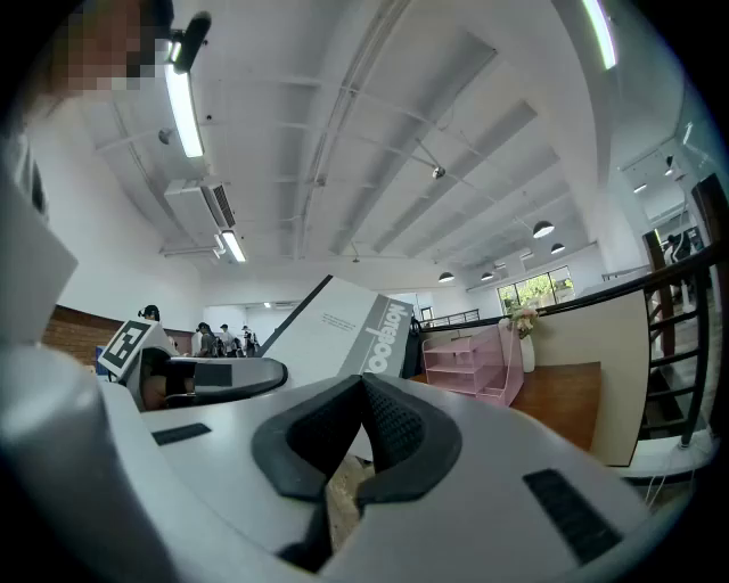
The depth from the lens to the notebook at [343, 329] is 8 inches.
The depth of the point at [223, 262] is 171 inches.
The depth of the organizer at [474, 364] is 21 inches.
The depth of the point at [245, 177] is 85 inches.
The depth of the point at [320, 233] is 171 inches.
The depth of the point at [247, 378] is 5 inches.
